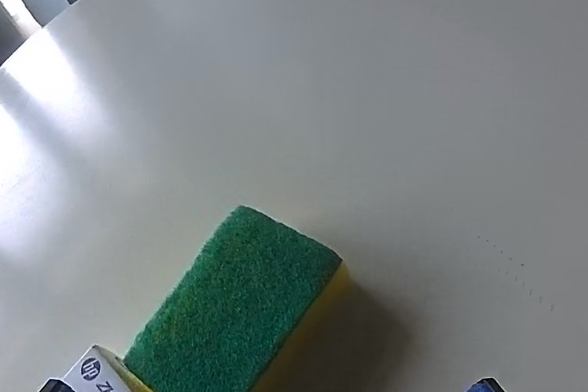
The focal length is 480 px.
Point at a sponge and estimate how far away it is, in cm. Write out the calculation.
Pixel: (220, 341)
Opposite edges: (179, 282), (287, 362)
Span in pixels = √((287 - 179)² + (362 - 282)²) = 134 px
Physical span ≈ 5.7 cm
Distance = focal length × physical span / span in pixels = 480 × 5.7 / 134 = 20.4 cm
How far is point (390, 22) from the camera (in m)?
0.289
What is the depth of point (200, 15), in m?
0.350
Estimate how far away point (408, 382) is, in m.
0.188
